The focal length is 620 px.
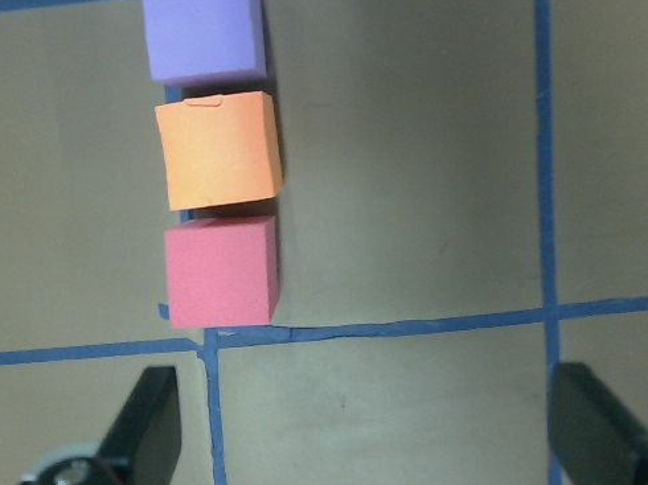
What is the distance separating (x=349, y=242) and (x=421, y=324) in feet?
0.25

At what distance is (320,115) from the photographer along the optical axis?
40.1cm

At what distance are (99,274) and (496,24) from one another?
0.31 metres

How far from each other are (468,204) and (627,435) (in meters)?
0.31

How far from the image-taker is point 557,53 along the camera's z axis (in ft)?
1.28

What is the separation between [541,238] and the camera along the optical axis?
1.357 feet

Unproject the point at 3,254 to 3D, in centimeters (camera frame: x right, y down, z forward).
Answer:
(-22.0, 0.8, 42.4)

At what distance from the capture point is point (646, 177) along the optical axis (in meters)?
0.40

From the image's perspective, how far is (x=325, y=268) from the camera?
0.42 m

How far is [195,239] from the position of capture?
0.36m

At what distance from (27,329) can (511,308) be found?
13.22 inches

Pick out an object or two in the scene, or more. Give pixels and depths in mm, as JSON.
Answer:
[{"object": "pinkish-red foam cube", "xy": [222, 268], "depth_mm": 361}, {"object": "orange foam cube", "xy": [217, 149], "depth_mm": 346}]

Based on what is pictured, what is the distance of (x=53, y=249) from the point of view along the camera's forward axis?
0.42 meters

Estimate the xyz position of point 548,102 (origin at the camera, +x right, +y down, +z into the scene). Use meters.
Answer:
(0.144, -0.090, 0.396)

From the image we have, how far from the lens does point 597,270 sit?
0.42 metres

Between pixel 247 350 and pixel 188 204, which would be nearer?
pixel 188 204

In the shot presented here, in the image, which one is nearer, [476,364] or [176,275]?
[176,275]

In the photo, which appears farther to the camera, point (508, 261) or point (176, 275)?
point (508, 261)
